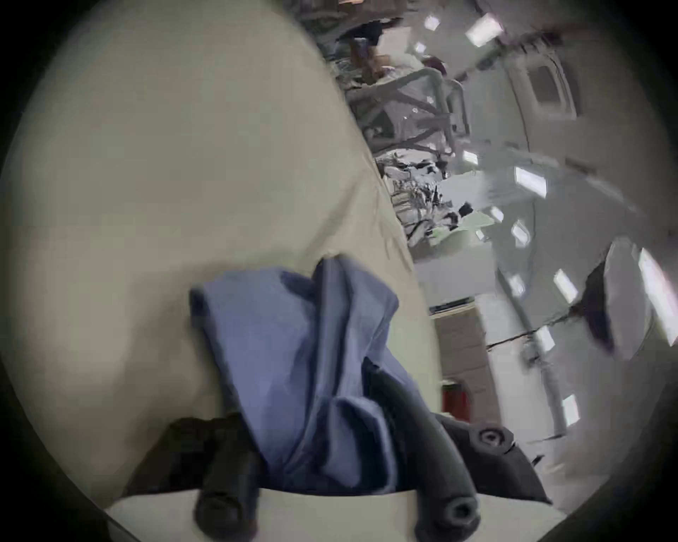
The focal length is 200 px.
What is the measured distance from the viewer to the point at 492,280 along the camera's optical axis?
9.617 feet

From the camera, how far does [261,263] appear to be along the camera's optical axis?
108 millimetres

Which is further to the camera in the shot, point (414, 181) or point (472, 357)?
point (414, 181)

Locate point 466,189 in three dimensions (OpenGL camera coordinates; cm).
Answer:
(370.8, 240.6, -480.4)

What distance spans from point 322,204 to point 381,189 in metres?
0.67

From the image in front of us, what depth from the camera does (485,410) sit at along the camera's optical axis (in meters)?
0.71

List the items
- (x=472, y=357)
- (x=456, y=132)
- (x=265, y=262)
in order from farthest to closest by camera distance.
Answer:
(x=472, y=357) > (x=456, y=132) > (x=265, y=262)

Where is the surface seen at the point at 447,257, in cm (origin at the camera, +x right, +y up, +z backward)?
(178.8, 24.3, -303.6)

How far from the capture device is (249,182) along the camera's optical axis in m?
0.11

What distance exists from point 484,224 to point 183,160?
415.5 cm

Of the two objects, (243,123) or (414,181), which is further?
(414,181)

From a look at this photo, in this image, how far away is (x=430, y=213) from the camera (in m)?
2.72

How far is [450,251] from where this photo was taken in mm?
3083

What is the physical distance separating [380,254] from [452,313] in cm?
125.9

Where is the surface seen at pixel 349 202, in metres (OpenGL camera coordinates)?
(0.015, 0.108, -0.302)

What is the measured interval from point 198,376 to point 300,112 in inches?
12.28

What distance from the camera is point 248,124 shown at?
0.386 ft

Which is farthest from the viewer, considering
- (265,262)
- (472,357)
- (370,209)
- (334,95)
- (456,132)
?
(472,357)

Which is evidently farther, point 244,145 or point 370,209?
point 370,209

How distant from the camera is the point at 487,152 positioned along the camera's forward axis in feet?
14.73

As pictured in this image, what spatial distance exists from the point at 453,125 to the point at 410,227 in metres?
2.65

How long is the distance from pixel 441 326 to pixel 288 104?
150.0cm

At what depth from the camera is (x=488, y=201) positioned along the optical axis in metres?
4.75
